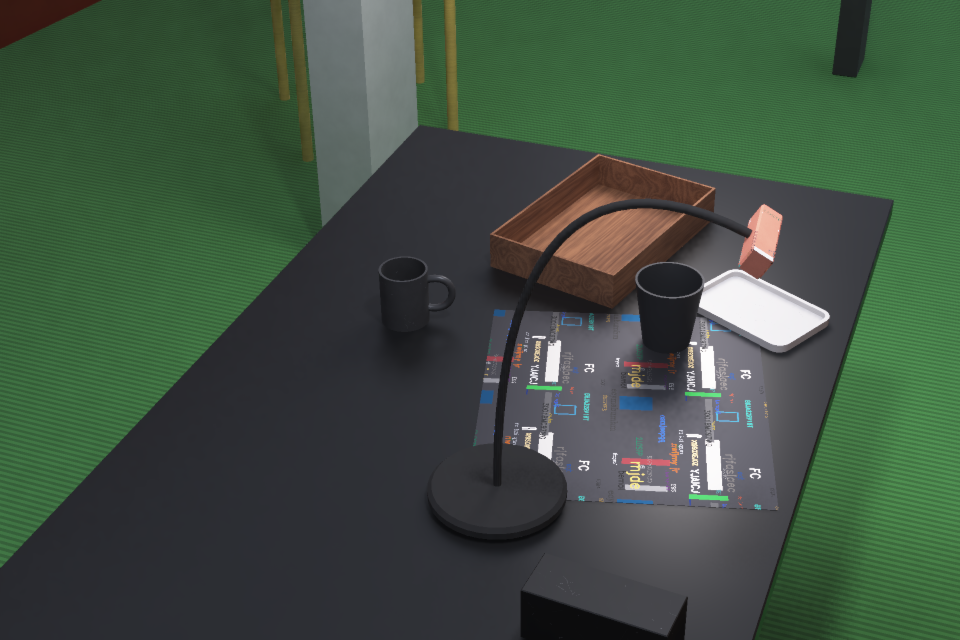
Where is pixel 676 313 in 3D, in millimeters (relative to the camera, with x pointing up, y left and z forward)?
(8, -250, 1885)

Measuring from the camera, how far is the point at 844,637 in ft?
7.694

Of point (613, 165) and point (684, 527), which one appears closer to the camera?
point (684, 527)

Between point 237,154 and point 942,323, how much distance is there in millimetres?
1783

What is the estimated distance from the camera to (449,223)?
2.228 meters

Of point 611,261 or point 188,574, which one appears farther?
point 611,261

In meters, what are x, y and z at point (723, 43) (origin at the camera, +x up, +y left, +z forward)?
(0.809, -0.712, 4.333)

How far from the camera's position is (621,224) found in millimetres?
2211

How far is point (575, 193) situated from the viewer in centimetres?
226.4

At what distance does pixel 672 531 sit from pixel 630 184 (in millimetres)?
777

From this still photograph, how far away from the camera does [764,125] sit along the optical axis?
387.7cm

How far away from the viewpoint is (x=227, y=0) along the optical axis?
4.682m

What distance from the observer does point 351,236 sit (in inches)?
86.61

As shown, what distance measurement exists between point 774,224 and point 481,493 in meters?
0.468

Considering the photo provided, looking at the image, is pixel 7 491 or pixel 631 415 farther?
pixel 7 491

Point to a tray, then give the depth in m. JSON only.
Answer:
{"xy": [760, 311], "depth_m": 2.007}

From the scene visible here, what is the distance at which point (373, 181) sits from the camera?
2344 millimetres

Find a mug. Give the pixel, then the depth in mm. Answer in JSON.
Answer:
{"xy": [409, 293], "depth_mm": 1952}

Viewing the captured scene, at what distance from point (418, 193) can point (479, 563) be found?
846mm
